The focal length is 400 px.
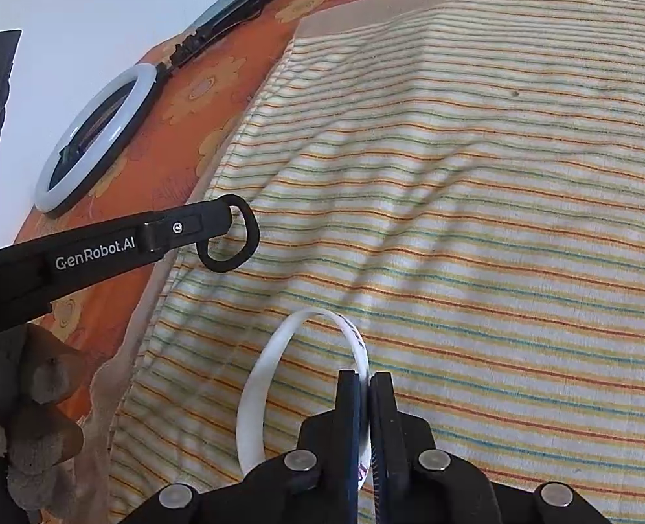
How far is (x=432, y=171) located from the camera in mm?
175

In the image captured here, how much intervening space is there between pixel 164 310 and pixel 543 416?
191 mm

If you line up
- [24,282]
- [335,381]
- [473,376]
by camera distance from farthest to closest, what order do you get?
[335,381]
[473,376]
[24,282]

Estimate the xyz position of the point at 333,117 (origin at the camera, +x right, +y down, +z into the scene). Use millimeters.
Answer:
(6, -87, 231)

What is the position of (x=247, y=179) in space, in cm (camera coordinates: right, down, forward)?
(-4.7, -5.0, 23.8)

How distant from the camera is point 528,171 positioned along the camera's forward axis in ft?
0.504

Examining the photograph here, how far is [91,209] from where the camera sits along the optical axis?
14.78 inches

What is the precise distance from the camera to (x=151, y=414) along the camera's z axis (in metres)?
0.176

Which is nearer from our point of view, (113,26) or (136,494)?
(136,494)

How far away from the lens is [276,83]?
0.284 m

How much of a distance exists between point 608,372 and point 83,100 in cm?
79.7

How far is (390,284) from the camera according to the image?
15.8 cm

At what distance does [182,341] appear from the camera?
192 millimetres

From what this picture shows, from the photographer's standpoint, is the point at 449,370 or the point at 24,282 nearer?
the point at 24,282

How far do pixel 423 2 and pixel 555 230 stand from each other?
227mm

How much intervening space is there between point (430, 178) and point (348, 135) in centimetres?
6.2

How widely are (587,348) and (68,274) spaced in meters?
0.168

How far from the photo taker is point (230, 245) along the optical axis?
0.695ft

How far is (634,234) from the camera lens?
12.0cm

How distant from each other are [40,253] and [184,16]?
85.3 cm

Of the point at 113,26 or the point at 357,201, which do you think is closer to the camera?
the point at 357,201

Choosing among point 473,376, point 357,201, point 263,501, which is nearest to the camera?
point 263,501

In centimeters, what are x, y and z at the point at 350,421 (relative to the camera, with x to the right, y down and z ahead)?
(0.7, 3.9, 9.3)
